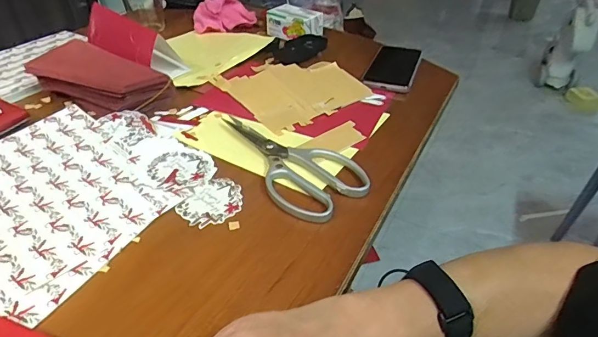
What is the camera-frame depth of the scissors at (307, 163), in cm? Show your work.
Opposite edges: (227, 124), (364, 171)
Physical size across the line of sight ≈ 17.6 cm
Apparent size = sqrt((364 - 227)^2 + (171 - 124)^2) = 145 px
Focal length ≈ 410 px
Depth = focal length * physical size / apparent size = 410 * 17.6 / 145 = 49.8 cm
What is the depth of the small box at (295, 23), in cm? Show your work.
Opposite edges: (266, 21), (323, 21)
Physical size across the line of sight ≈ 11.5 cm
Apparent size = 323 - 266 = 57 px
Depth = focal length * physical size / apparent size = 410 * 11.5 / 57 = 82.7 cm
